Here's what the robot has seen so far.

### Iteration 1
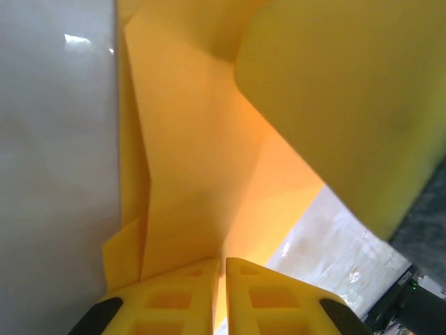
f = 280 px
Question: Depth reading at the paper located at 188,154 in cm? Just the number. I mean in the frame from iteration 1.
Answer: 6.9


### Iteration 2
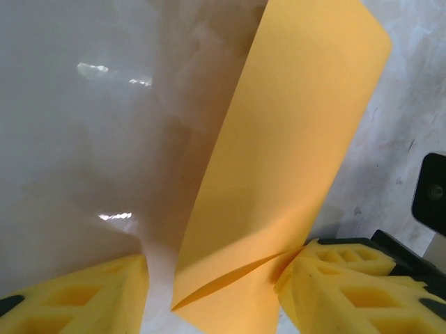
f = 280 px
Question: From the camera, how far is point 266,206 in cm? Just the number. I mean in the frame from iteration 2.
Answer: 11.3


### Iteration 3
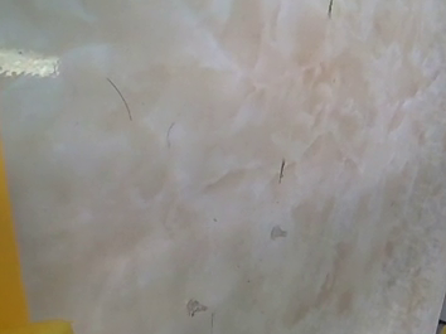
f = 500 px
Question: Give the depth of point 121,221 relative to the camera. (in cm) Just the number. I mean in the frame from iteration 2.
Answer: 8.7

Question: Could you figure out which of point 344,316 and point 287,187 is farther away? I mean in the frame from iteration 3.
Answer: point 344,316

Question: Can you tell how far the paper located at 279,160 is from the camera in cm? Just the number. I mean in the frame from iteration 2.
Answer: 10.9

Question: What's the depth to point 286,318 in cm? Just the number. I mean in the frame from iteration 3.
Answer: 24.1

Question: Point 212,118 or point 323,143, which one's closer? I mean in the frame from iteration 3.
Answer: point 212,118

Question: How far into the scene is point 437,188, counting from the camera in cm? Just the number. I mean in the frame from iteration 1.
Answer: 2.8

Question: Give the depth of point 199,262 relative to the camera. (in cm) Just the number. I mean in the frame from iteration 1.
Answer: 8.5

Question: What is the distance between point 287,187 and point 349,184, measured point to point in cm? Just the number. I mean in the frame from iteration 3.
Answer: 6.7

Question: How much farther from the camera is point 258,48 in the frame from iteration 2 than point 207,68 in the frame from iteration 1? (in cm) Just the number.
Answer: 2.7

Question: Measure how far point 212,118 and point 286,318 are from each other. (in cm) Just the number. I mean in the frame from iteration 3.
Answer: 12.5

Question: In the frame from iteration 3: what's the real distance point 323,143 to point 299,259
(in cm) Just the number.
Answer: 5.6

